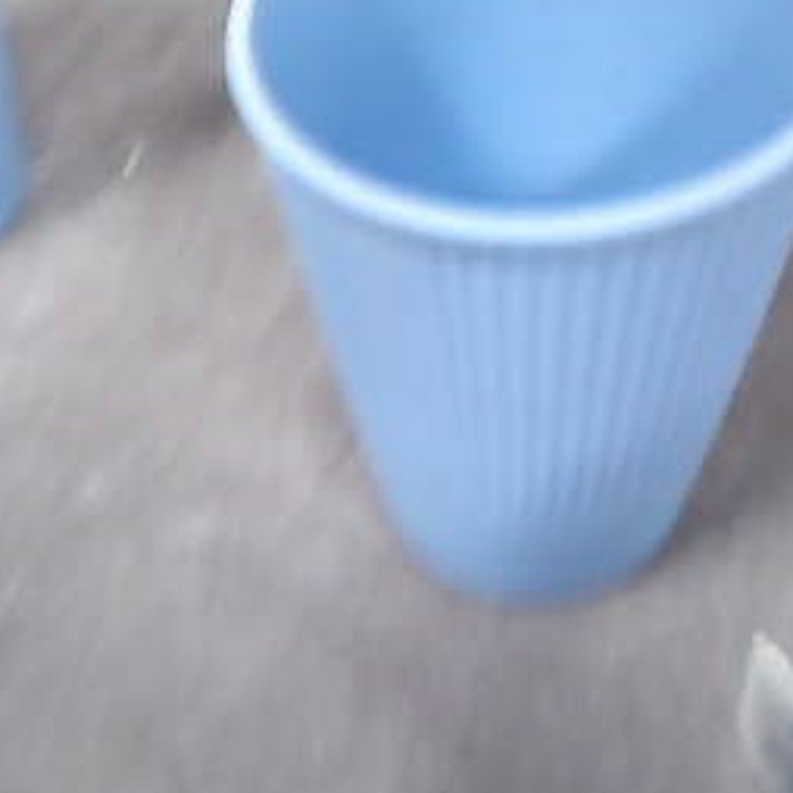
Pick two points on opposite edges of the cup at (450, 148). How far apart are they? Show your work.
Physical span ≈ 7.9 cm
Endpoints: (230, 56), (774, 285)
Span in pixels = √((774 - 230)² + (285 - 56)²) = 590 px
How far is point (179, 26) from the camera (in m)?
0.366
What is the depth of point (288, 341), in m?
0.297
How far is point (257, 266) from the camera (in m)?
0.312
